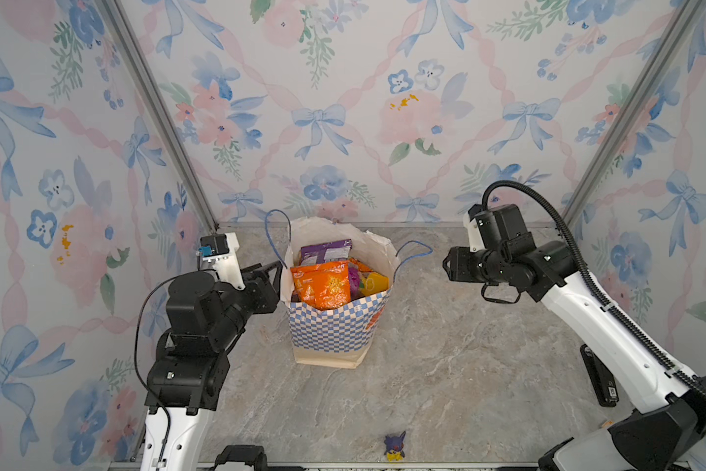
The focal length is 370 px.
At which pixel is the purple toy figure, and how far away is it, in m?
(394, 445), 0.759 m
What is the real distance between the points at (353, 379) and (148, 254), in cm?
59.1
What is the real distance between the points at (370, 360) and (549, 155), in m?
0.773
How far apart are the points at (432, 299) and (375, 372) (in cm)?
27.3
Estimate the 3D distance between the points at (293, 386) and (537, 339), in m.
0.641
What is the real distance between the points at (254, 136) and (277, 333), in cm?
54.4
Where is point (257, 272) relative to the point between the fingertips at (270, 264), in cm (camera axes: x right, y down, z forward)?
0.2, 1.2, -8.4
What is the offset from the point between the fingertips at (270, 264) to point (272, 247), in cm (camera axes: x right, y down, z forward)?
-1.7, -3.4, 8.2
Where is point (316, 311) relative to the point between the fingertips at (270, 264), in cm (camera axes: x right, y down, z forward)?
7.8, 9.3, 5.0
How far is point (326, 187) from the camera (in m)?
1.158
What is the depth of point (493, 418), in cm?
84.6
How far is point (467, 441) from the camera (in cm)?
81.5
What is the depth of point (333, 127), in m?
1.006
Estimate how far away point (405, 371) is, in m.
0.915
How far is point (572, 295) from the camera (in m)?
0.487
